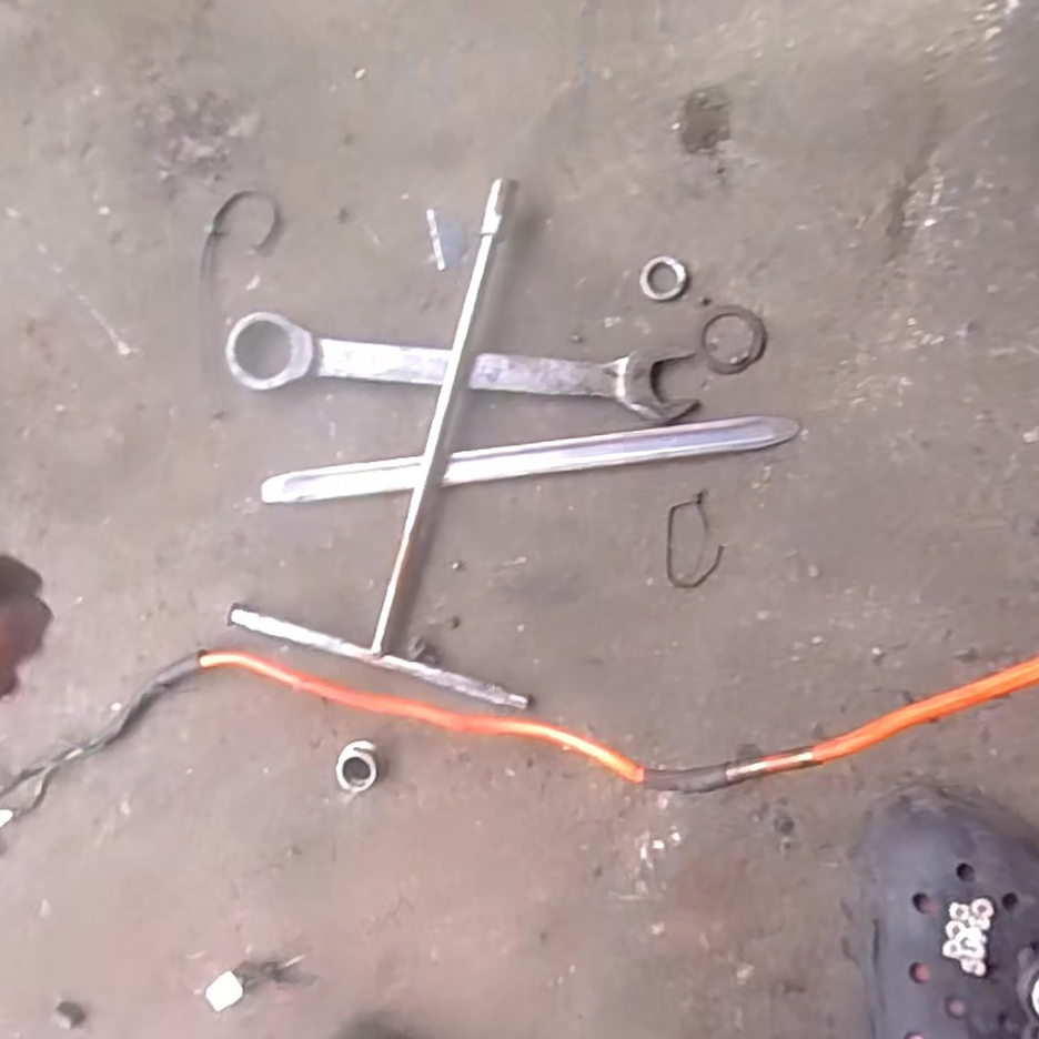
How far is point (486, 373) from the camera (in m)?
0.45
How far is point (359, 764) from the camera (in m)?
0.46
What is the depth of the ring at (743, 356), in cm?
45.0
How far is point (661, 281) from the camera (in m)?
0.45
